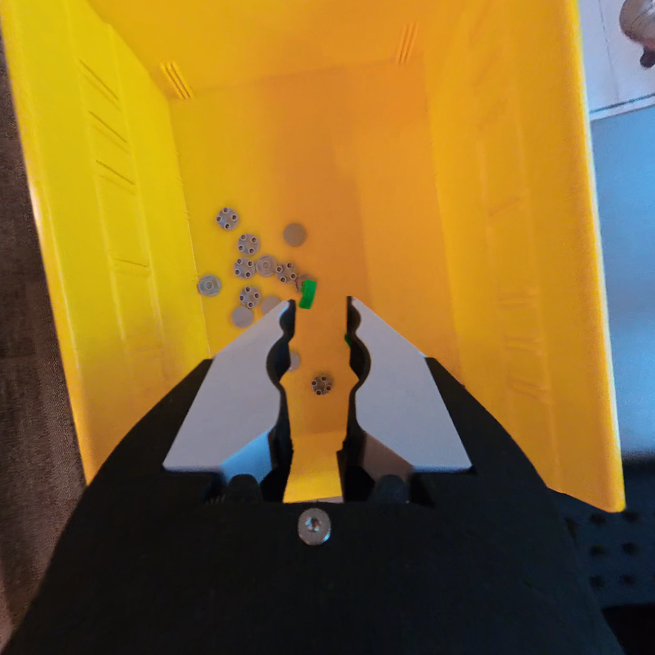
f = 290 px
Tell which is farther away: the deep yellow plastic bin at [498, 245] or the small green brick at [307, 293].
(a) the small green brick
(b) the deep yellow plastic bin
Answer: a
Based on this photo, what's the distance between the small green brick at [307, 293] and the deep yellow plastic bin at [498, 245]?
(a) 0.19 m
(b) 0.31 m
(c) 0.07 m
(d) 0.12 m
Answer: d
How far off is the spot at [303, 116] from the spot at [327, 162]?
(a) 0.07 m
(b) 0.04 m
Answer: b
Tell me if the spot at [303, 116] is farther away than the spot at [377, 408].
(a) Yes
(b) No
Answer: a
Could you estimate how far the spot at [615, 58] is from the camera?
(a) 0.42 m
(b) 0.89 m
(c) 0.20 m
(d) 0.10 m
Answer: c
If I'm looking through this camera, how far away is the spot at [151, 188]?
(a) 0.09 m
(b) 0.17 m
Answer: b
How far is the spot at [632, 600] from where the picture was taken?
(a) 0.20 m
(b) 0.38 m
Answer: a
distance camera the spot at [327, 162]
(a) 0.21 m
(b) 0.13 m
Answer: a
